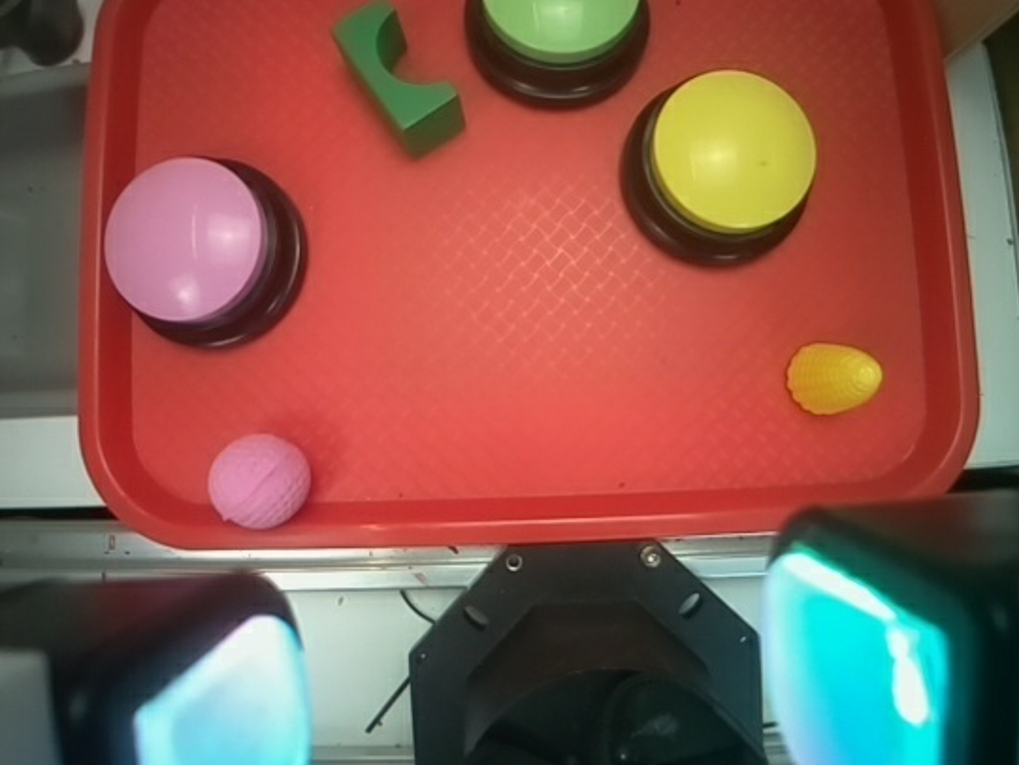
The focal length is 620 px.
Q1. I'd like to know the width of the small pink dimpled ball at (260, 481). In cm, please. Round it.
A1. 4 cm

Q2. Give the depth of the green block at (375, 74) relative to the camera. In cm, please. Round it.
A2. 29 cm

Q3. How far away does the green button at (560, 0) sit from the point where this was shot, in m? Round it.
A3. 0.29 m

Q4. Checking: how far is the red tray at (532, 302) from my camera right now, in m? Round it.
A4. 0.32 m

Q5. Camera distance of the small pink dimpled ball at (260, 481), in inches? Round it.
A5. 10 in

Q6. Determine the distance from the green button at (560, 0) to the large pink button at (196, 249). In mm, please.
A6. 204 mm

